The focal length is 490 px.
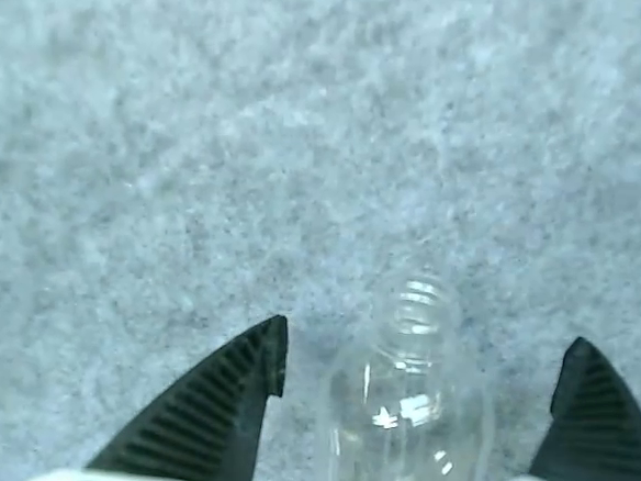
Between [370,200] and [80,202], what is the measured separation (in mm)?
70

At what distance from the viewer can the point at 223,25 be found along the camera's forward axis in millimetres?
105

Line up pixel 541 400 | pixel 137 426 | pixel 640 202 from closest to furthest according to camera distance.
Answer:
pixel 137 426 → pixel 640 202 → pixel 541 400

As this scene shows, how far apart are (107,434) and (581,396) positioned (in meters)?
0.13

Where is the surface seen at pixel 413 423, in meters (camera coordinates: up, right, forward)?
(-0.048, 0.025, 0.131)

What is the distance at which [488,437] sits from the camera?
139 mm

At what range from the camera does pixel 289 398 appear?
0.14 metres

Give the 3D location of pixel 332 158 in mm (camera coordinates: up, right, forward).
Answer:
(19, 3, 115)

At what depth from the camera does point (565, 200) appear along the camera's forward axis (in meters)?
0.12

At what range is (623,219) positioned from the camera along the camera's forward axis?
0.12 m

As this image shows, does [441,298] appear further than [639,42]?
Yes

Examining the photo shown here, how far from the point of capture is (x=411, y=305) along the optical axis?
0.13m

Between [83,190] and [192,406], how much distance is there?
0.06 meters

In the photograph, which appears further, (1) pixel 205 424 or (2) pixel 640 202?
(2) pixel 640 202

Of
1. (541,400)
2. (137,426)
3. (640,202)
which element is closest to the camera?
(137,426)

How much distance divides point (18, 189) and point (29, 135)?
0.047 feet

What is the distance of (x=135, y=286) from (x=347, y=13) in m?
0.08

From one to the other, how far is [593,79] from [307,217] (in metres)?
0.07

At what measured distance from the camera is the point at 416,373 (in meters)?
0.13

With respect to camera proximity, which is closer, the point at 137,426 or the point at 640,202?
the point at 137,426

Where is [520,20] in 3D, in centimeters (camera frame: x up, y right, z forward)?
(4.6, 4.2, 10.2)

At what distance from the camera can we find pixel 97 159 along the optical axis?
0.387 feet

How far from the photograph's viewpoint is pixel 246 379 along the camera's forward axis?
0.332ft
